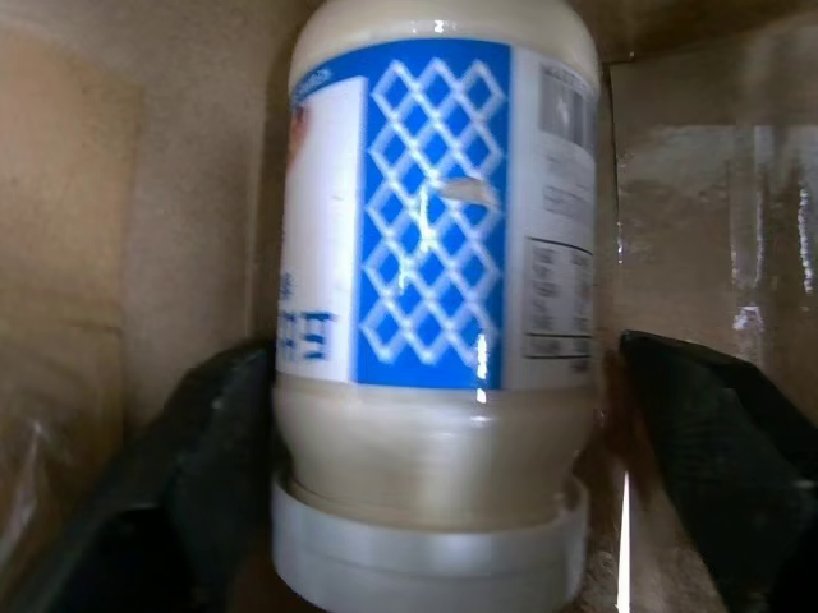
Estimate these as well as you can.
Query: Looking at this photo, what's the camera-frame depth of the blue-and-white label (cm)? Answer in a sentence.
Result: In this image, the depth of the blue-and-white label is roughly 7.0 cm.
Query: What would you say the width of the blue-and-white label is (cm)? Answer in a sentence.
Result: The span of the blue-and-white label from edge to edge is 4.9 cm.
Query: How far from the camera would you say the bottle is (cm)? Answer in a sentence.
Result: The distance between the lens and the bottle is 6.8 cm.
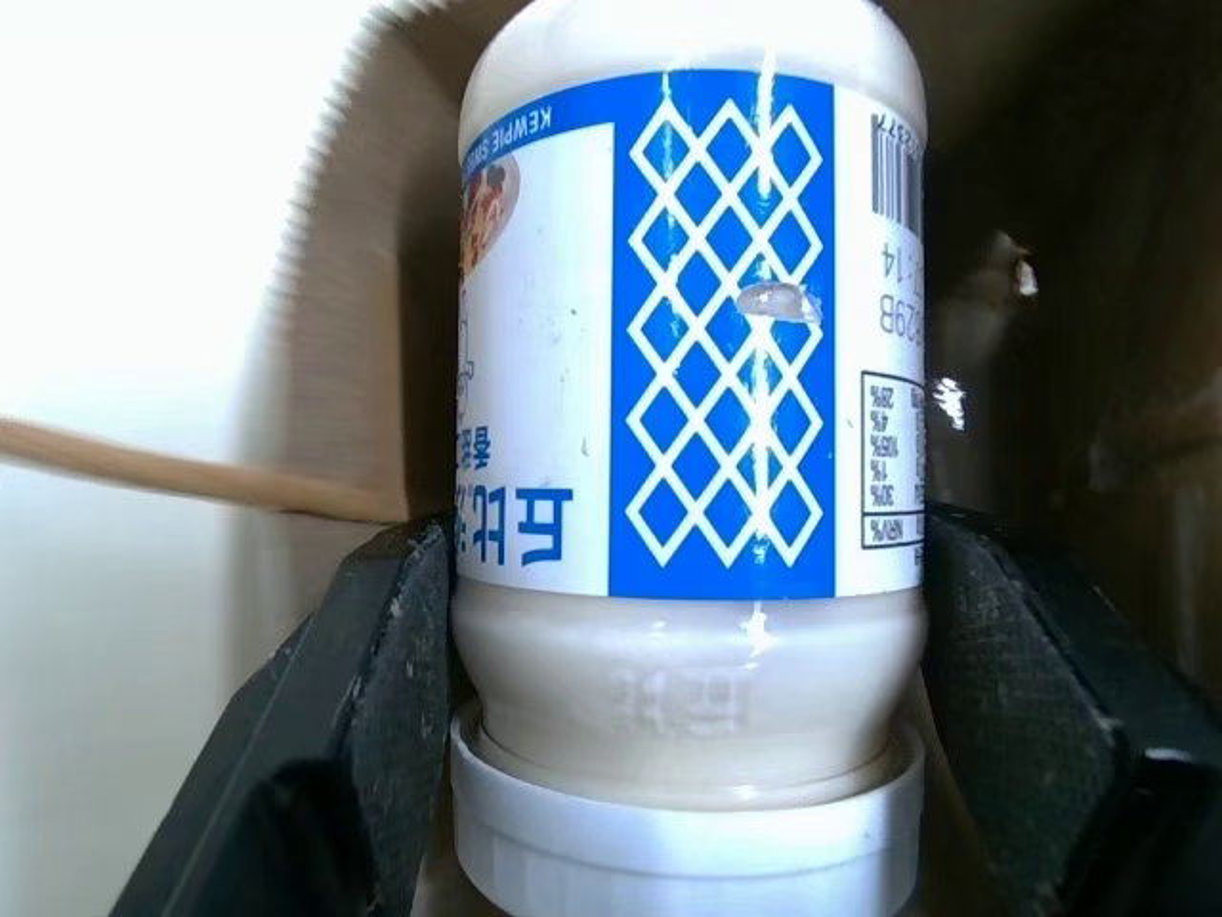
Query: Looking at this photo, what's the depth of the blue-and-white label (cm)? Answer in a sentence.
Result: In this image, the depth of the blue-and-white label is roughly 7.1 cm.
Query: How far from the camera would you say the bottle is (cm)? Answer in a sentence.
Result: The distance between the lens and the bottle is 6.8 cm.
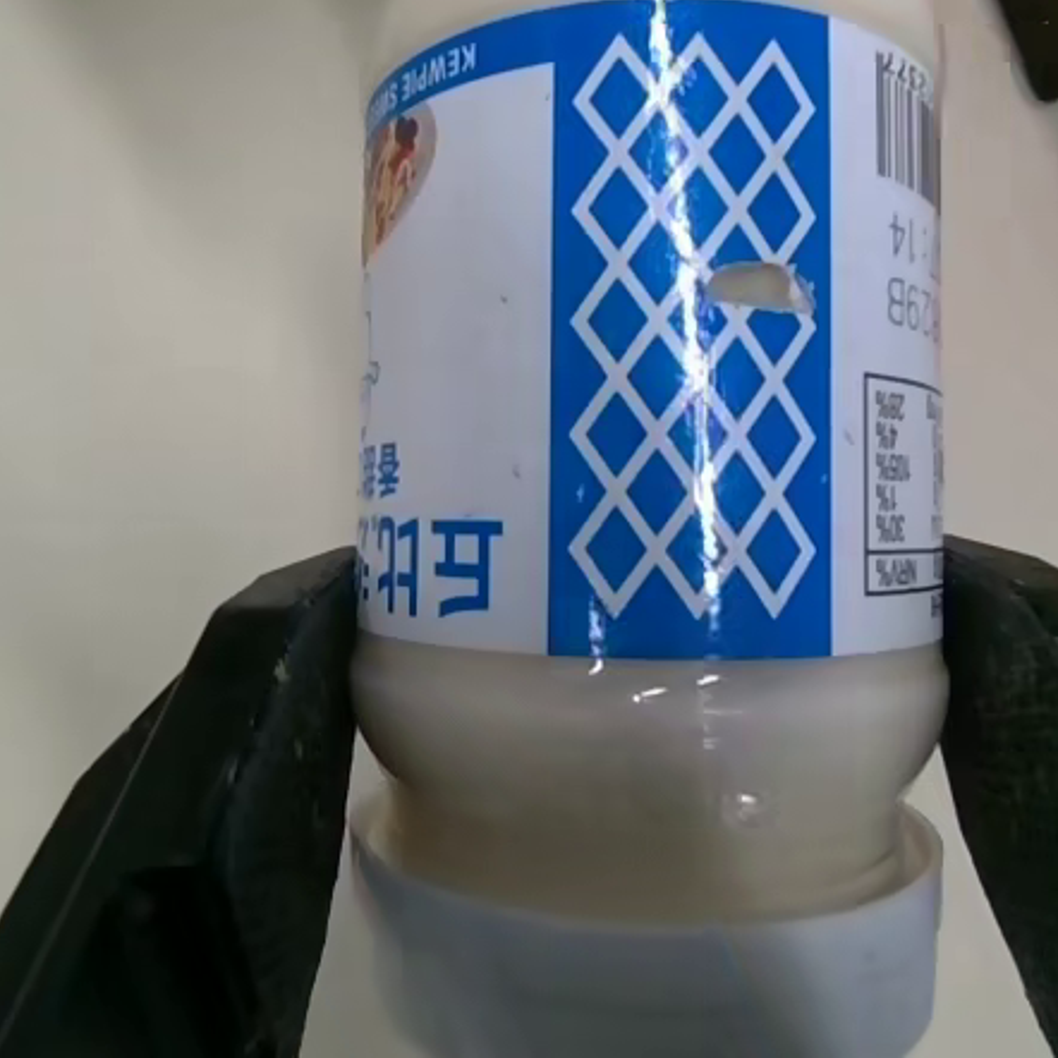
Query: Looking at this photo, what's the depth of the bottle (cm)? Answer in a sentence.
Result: In this image, the depth of the bottle is roughly 6.8 cm.
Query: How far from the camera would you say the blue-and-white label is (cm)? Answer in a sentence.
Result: The distance between the lens and the blue-and-white label is 7.0 cm.
